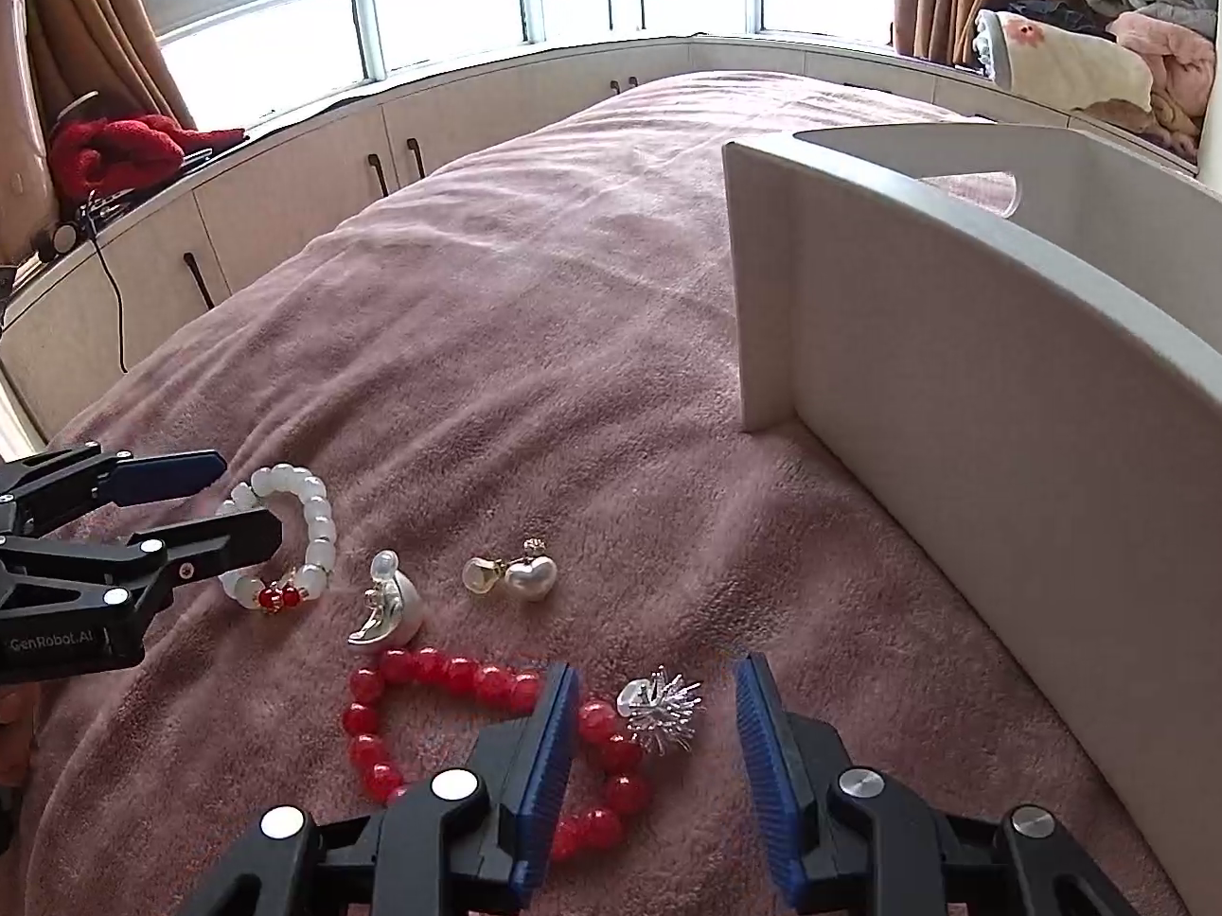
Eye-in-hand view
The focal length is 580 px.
Making a two-panel strip of the silver moon brooch seen at x=389, y=615 and the silver spiky brooch seen at x=663, y=707 arranged as they are in the photo, which panel goes on the left, the silver spiky brooch seen at x=663, y=707 or the silver moon brooch seen at x=389, y=615?
1) the silver spiky brooch
2) the silver moon brooch

2)

To push the silver spiky brooch seen at x=663, y=707 away from the silver moon brooch seen at x=389, y=615, which side of the silver spiky brooch seen at x=663, y=707 does my hand go on, left or right, from the camera's view?
1) left
2) right

1)

Does the left half of the photo contain less or more of the white open box seen at x=1087, y=426 than the right half?
1) more
2) less

2)

